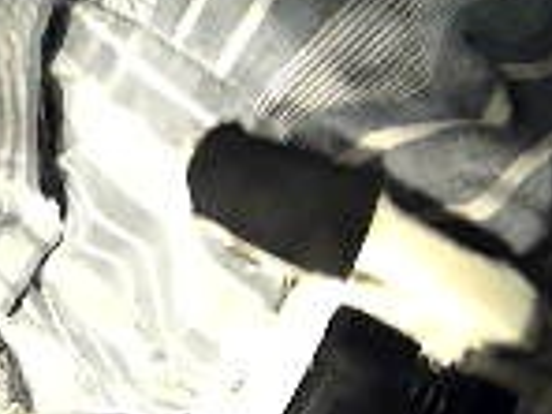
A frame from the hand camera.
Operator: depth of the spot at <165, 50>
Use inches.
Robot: 2.8
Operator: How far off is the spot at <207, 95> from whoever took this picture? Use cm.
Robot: 7.2
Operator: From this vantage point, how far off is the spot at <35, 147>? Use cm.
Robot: 7.5
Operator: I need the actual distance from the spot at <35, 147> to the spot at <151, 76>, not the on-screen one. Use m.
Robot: 0.047
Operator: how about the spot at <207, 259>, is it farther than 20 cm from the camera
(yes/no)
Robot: no
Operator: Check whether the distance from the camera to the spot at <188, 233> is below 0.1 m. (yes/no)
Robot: yes
